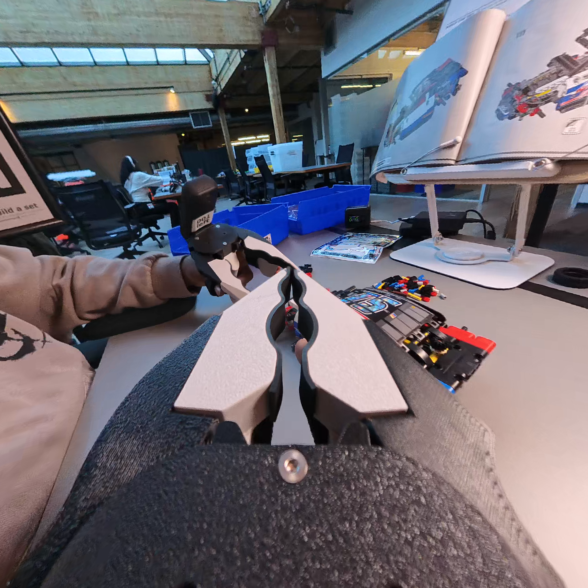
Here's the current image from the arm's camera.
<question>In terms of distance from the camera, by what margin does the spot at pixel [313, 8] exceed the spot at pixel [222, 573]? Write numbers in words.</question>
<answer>Four thousand four hundred forty-four millimetres.</answer>
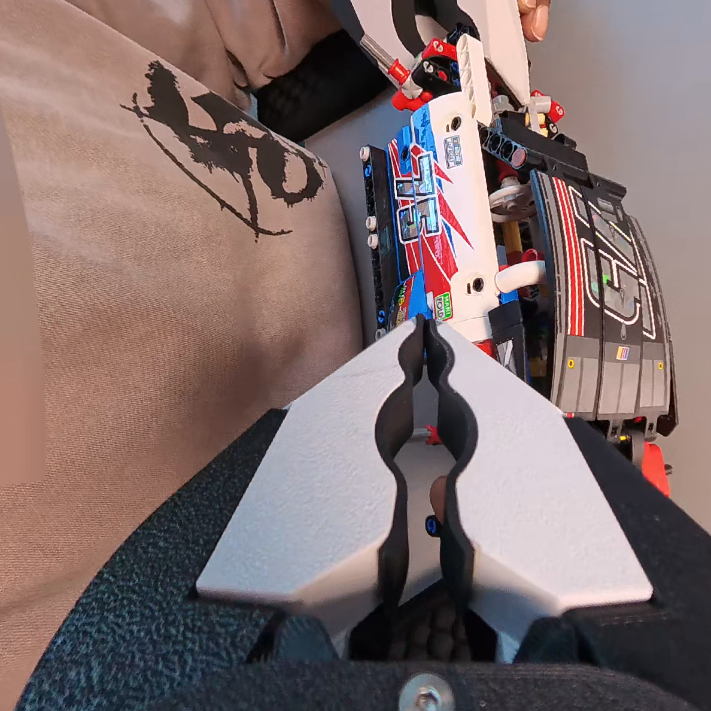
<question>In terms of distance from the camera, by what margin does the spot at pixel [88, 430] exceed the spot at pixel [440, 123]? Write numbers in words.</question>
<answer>Sixty millimetres.</answer>
